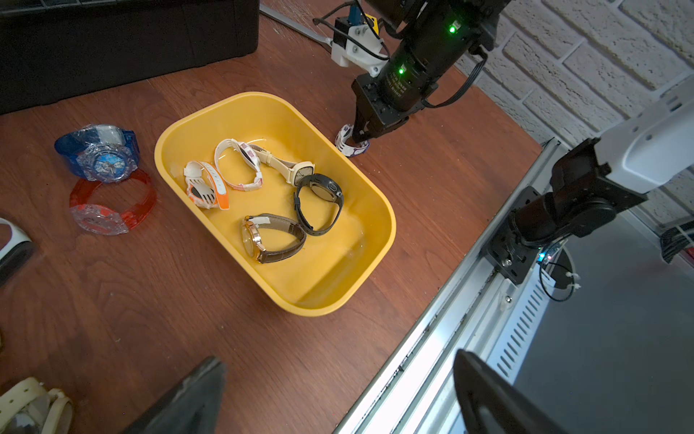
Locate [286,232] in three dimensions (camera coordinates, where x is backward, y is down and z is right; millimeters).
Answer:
(-299, 14, -70)

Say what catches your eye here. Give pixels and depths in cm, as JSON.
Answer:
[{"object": "label", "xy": [398, 84], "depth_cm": 28.6}]

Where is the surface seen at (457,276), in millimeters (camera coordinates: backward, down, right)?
(-346, 75, 162)

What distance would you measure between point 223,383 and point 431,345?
27.5 centimetres

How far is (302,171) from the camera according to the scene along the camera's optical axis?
1.023ft

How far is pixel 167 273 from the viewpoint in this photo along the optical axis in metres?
0.250

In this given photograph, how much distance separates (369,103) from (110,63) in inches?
12.28

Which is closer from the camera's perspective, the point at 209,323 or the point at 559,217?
the point at 209,323

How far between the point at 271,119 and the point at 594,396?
55.0 centimetres

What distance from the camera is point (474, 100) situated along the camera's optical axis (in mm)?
543

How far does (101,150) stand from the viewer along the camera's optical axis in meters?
0.233

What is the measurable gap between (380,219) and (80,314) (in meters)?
0.303

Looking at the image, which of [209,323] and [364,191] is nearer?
[209,323]

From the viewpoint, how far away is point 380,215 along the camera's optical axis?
0.958 ft

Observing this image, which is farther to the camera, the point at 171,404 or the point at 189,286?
the point at 189,286

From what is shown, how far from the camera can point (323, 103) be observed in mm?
409

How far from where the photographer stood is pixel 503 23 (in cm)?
52.5

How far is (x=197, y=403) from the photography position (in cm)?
7.1
